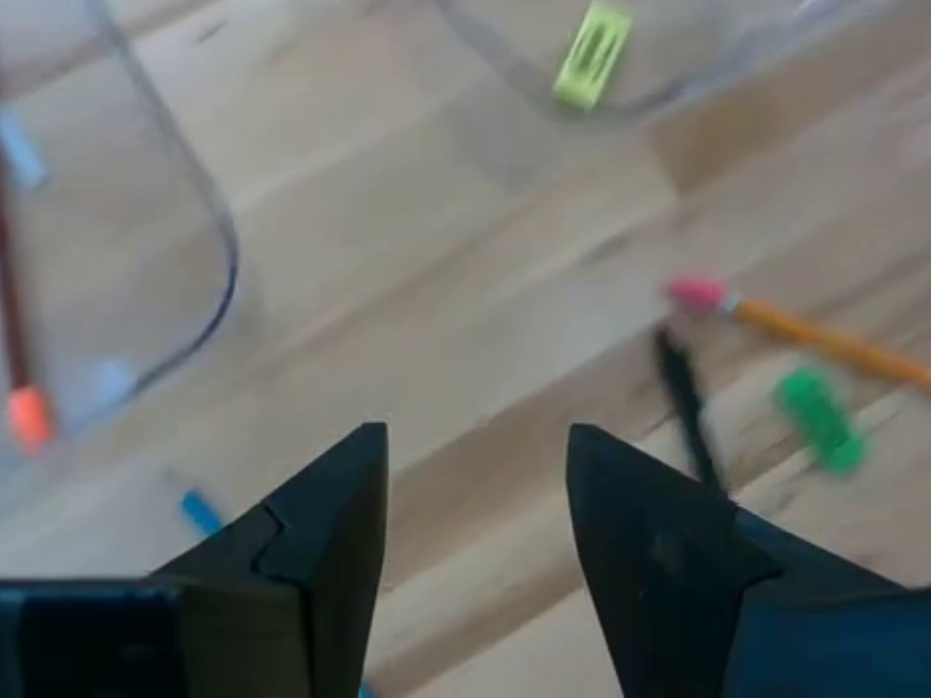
(1) If I put my fingers on the right side of the small yellow eraser located at (605, 28), from the camera's view, are they between the small yellow eraser located at (605, 28) and the green eraser located at (812, 409)?
Solution: Yes
(2) If the green eraser located at (812, 409) were in the middle of the frame, which direction, left or right, would the camera turn to put the small yellow eraser located at (605, 28) there instead?
Solution: Left
(3) Measuring in pixels up from the bottom edge of the photo, is the small yellow eraser located at (605, 28) at a greater height than the green eraser located at (812, 409)?
Solution: Yes
